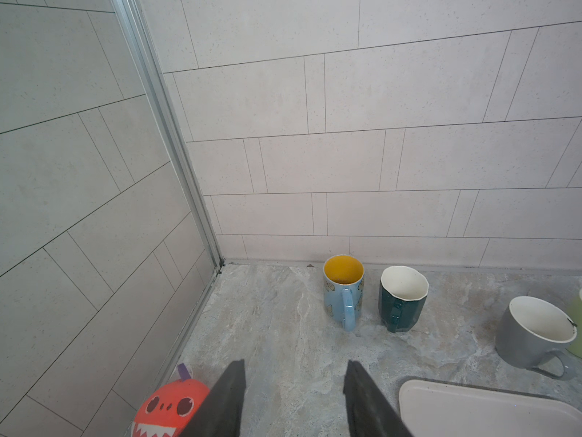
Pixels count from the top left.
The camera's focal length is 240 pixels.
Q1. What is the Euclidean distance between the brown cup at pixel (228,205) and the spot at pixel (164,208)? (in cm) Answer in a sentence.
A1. I don't see the brown cup anywhere in the frame.

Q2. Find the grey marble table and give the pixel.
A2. (277,321)

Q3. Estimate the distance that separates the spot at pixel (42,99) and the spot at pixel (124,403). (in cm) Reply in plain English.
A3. Straight-line distance, the spot at pixel (42,99) to the spot at pixel (124,403): 49.0 cm.

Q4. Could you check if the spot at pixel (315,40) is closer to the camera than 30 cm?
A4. no

